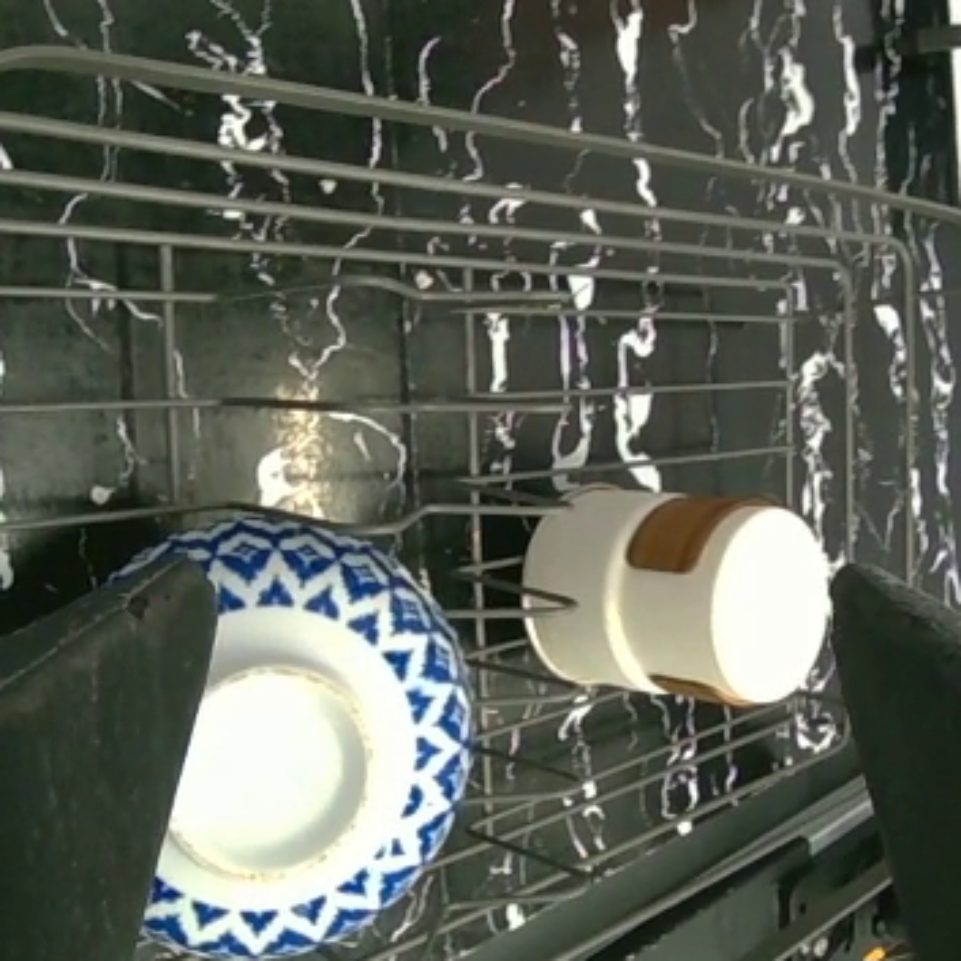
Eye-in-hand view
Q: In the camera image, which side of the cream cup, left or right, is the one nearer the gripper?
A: Left.
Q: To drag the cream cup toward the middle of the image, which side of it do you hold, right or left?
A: Left.
